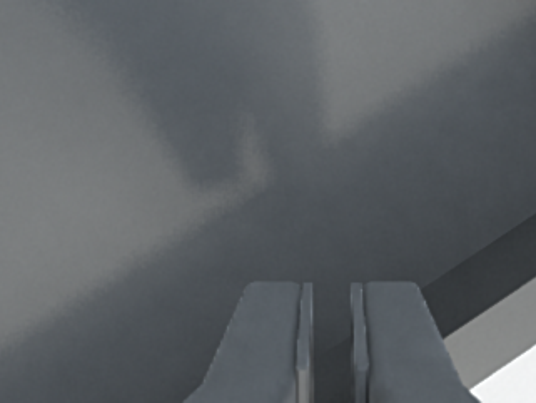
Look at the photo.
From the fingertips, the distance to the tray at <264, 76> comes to two inches.
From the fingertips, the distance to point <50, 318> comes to two inches.
